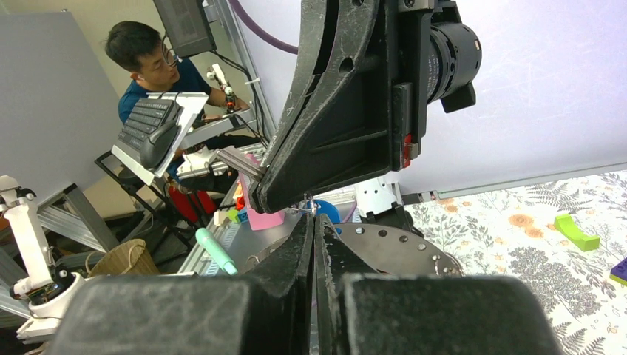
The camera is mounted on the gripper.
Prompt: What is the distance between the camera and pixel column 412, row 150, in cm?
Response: approx. 18.4cm

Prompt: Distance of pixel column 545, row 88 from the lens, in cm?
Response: approx. 72.6cm

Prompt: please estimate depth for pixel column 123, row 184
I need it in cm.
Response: approx. 211.8cm

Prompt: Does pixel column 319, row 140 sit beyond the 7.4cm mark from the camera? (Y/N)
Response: Y

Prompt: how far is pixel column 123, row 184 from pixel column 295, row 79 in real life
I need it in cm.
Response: approx. 232.1cm

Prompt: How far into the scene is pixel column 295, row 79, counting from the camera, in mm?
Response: approx. 178mm

